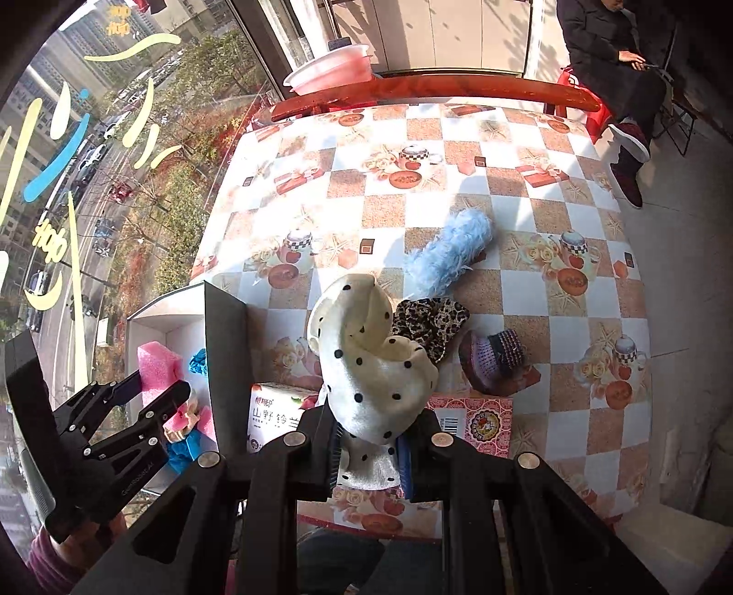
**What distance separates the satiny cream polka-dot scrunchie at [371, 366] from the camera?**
Around 85mm

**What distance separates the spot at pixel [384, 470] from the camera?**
Around 94mm

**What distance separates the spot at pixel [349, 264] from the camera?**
Around 396mm

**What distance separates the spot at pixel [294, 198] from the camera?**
Around 452mm

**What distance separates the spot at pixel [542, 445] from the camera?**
Around 278mm

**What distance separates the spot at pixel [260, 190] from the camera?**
Around 477mm

